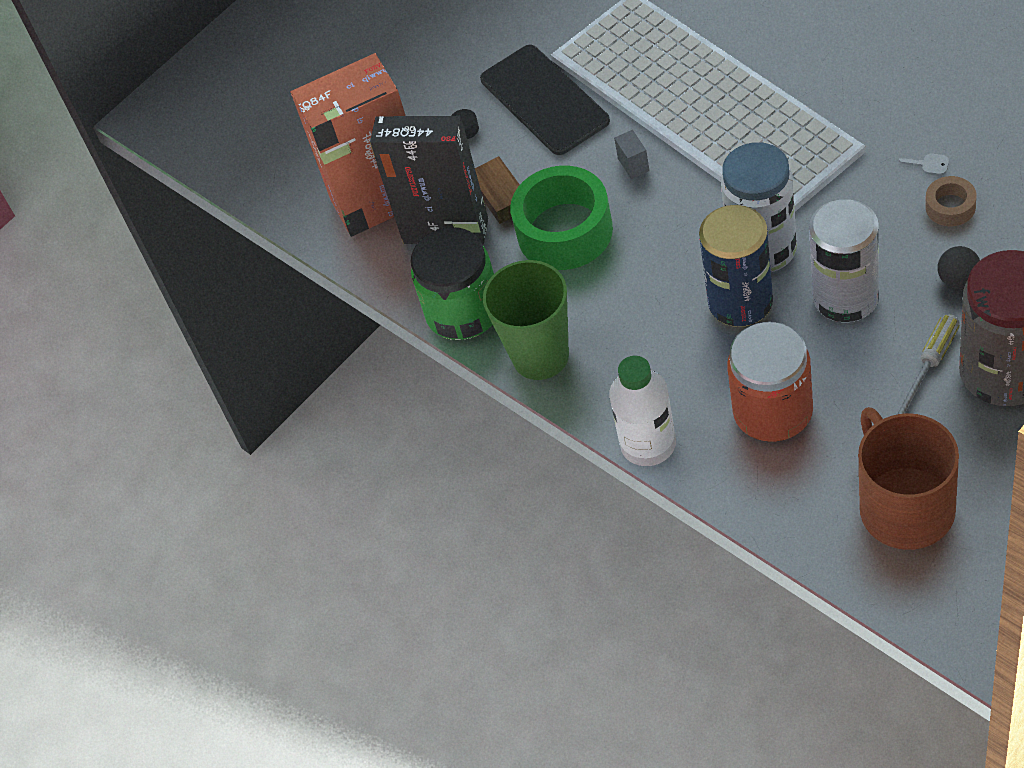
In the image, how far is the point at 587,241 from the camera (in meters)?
2.04

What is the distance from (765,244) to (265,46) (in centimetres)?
72.9

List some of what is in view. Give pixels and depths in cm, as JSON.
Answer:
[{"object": "box", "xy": [347, 137], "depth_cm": 202.2}]

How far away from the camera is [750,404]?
73.19 inches

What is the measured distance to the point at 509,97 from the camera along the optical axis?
86.76 inches

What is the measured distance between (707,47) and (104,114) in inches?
27.76

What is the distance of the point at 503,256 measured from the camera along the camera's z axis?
2.09m

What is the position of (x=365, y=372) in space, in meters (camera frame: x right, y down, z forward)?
(-0.218, -0.017, 2.927)

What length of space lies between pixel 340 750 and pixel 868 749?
0.69 metres

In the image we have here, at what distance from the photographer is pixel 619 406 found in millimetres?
1847

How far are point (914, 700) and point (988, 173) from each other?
2.526 feet

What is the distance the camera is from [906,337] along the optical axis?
1952 millimetres

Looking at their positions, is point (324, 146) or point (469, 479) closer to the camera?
point (324, 146)

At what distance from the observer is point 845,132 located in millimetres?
2093

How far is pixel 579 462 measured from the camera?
278.0 centimetres

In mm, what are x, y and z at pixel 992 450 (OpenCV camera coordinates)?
(456, 63, 1865)

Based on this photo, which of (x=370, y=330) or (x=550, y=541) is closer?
(x=550, y=541)

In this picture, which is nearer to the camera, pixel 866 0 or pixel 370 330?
pixel 866 0
